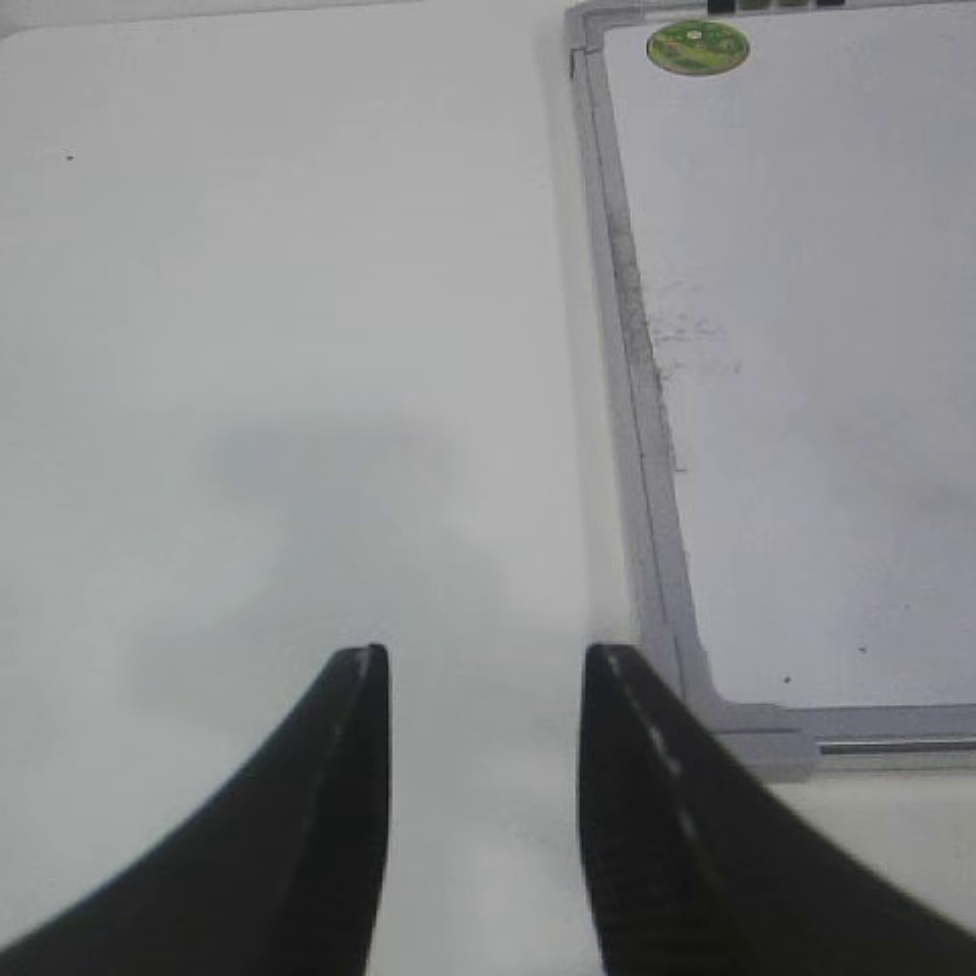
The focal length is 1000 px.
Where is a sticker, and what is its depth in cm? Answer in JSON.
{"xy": [702, 49], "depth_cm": 55.4}
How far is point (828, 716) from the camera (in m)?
0.316
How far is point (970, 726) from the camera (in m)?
0.310
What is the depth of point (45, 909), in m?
0.303
